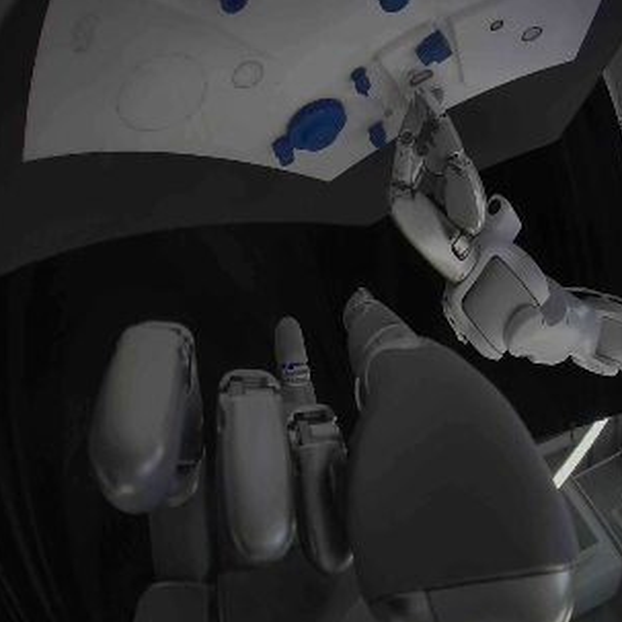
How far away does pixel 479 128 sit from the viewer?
0.388 meters

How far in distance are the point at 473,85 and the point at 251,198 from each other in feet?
1.013

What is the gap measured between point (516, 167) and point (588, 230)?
1.470 feet

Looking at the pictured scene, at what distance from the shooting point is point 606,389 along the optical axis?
2.728 feet

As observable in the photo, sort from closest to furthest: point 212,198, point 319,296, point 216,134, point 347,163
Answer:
point 216,134, point 212,198, point 347,163, point 319,296

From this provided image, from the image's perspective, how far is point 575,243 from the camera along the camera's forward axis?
0.953 meters

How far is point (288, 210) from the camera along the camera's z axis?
496 millimetres

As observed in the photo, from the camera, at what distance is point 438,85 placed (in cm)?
24.7

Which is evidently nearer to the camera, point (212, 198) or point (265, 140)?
point (265, 140)

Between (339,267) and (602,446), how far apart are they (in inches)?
112.43

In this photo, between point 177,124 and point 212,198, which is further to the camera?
point 212,198

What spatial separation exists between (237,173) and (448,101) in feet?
0.866

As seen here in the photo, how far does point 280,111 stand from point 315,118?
0.033 metres

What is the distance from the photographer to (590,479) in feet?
4.730

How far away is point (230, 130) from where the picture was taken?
234mm

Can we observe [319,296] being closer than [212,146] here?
No

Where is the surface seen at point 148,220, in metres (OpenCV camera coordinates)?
(-0.193, -0.091, 0.300)

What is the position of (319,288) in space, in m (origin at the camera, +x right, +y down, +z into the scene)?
(0.026, -0.058, 0.889)

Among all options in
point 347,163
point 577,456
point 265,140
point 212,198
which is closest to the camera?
point 265,140

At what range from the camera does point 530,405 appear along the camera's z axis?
991 millimetres

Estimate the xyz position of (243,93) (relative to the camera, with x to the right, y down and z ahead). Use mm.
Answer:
(-57, -139, 198)

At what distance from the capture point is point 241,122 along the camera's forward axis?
0.752ft

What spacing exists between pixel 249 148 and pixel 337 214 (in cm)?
39.1
